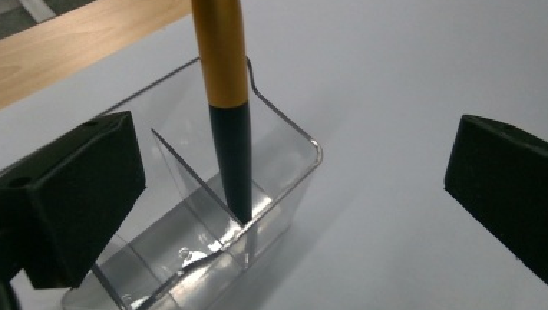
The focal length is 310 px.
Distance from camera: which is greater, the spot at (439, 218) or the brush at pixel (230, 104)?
The spot at (439, 218) is the farther one.
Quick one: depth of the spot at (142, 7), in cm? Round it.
I'd say 32 cm.
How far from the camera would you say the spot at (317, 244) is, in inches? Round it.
Estimated at 8 in.
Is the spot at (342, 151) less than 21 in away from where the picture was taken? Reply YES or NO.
YES
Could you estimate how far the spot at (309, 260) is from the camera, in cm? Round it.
Around 19 cm.
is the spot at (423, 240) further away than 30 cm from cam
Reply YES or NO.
NO
